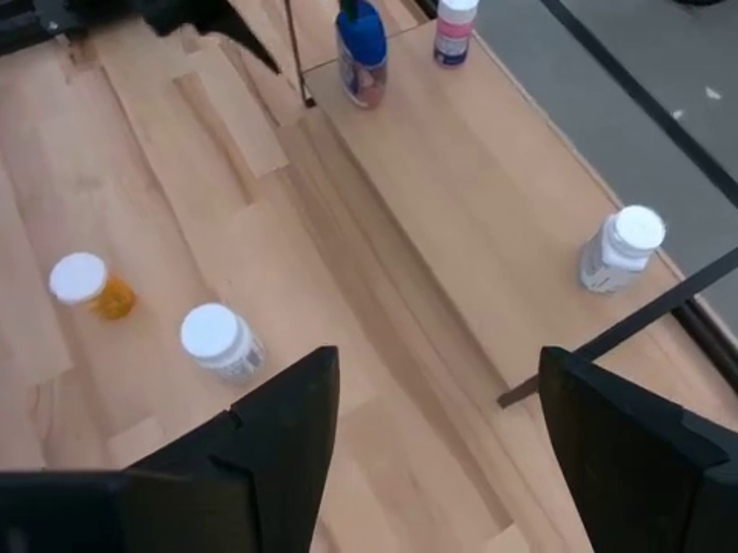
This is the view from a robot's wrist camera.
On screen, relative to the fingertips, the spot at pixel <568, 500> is lower.
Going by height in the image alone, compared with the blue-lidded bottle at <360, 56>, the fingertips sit lower.
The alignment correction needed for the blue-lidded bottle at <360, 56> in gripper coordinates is 4.5 centimeters to the left and 8.8 centimeters up.
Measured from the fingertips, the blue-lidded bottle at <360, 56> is 42.2 centimeters away.
